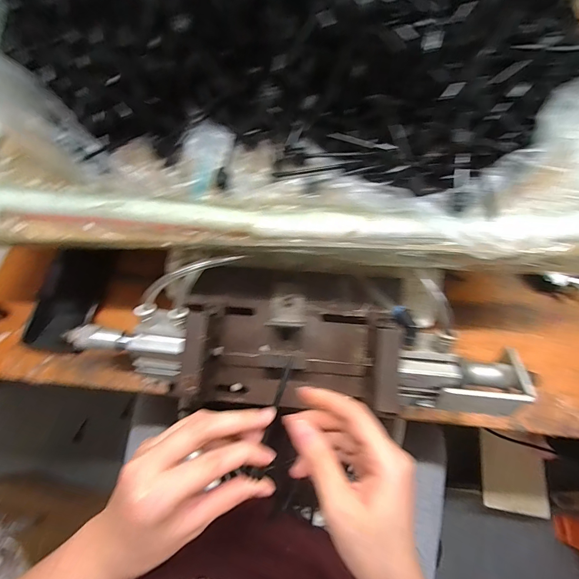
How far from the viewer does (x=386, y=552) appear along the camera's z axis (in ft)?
0.654

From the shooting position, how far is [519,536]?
875 mm

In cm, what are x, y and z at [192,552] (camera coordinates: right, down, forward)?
(-8.5, 23.0, 29.2)

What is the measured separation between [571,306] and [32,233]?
593mm

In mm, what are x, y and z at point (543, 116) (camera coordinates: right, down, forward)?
(229, -156, 301)

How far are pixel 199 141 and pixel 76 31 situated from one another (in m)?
0.138

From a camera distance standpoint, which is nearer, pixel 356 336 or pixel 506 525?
pixel 356 336

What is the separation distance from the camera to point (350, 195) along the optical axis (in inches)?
11.42

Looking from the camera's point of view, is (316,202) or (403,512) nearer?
(403,512)

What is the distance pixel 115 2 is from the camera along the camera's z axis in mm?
299

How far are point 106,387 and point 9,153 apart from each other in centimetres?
26.8

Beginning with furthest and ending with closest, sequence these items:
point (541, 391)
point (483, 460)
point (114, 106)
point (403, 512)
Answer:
point (483, 460) > point (541, 391) > point (114, 106) > point (403, 512)

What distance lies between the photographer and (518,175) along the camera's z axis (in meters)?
0.284

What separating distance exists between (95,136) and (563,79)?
1.425 ft

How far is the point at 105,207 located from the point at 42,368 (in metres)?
0.231

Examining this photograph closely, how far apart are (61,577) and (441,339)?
33.0 centimetres

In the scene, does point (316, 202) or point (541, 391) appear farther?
point (541, 391)

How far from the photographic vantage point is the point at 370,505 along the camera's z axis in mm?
208

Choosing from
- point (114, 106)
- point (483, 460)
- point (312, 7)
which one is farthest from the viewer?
point (483, 460)

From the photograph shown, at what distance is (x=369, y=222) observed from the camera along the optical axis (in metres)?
0.287

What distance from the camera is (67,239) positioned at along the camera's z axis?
309 mm

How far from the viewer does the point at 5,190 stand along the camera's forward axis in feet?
1.032

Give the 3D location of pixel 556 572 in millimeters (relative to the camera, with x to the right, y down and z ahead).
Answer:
(679, 719, 847)
